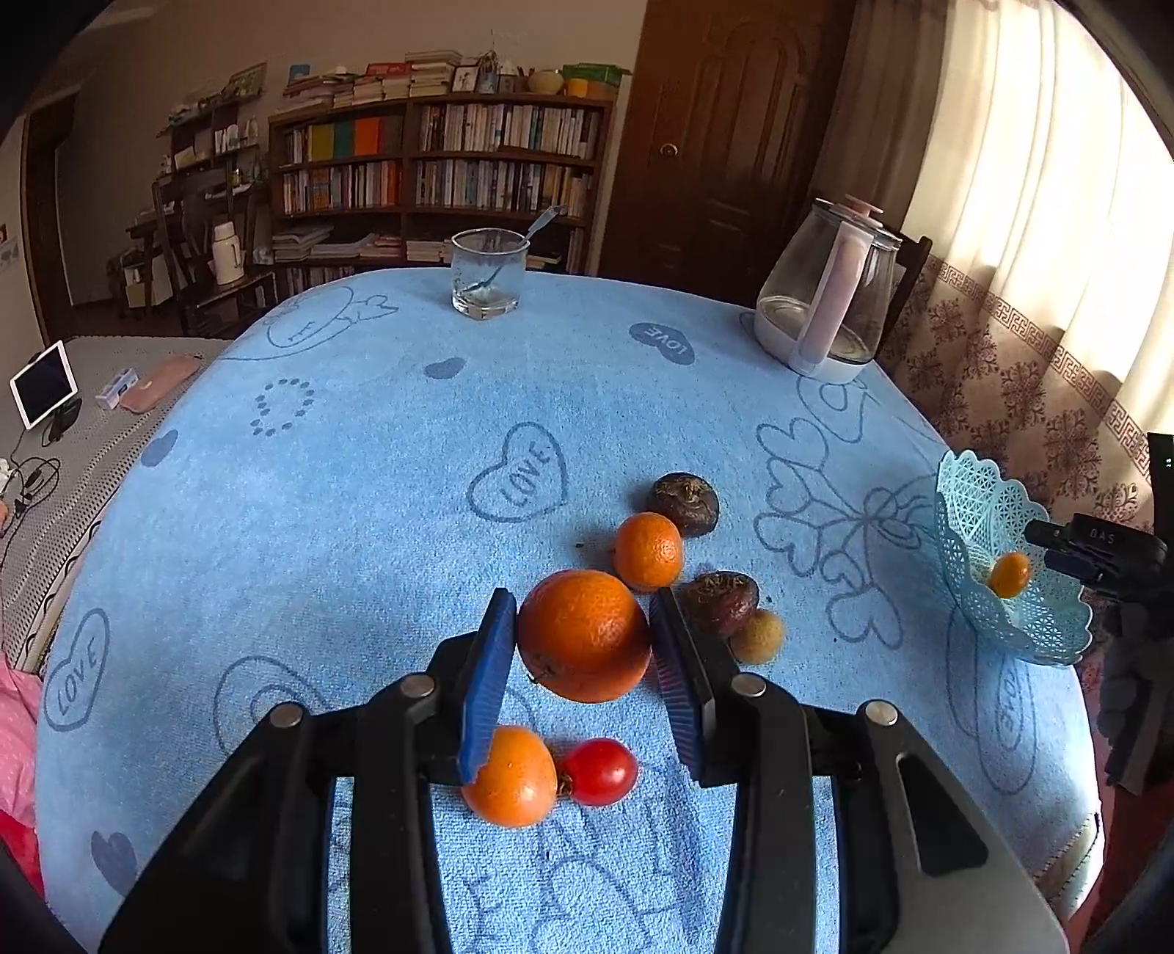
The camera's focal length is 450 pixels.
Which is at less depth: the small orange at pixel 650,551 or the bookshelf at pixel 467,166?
The small orange is the nearer one.
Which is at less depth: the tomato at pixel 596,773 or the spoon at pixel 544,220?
The tomato is the nearer one.
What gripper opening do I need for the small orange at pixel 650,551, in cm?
Somewhere near 3.3 cm.
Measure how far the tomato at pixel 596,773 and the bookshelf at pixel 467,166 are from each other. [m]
About 2.028 m, straight-line.
